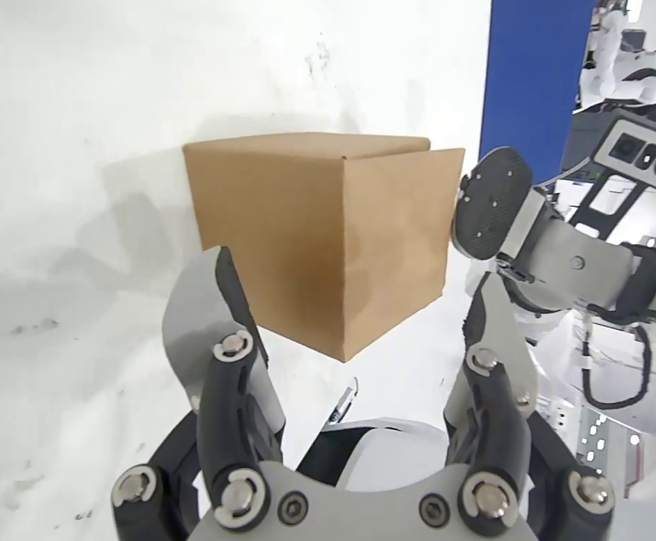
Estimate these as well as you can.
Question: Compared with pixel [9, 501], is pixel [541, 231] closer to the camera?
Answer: no

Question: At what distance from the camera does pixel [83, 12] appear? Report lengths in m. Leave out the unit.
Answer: 0.107

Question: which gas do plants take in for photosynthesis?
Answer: carbon dioxide

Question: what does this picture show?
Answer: it shows a cardboard box on a white surface with robotic grippers around it.

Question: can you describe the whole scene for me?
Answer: a brown cardboard box sits on a white surface with a few dark smudges, and a gripper's two fingers reach in from the bottom of the view. another robotic gripper or arm comes in from the right, close to the box. there's a flat blue area at the top right, with a cluttered background beyond it.

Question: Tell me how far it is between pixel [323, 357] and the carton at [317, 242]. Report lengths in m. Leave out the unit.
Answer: 0.185

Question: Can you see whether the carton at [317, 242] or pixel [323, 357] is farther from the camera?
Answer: pixel [323, 357]

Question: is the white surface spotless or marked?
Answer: it's marked with a few dark smudges.

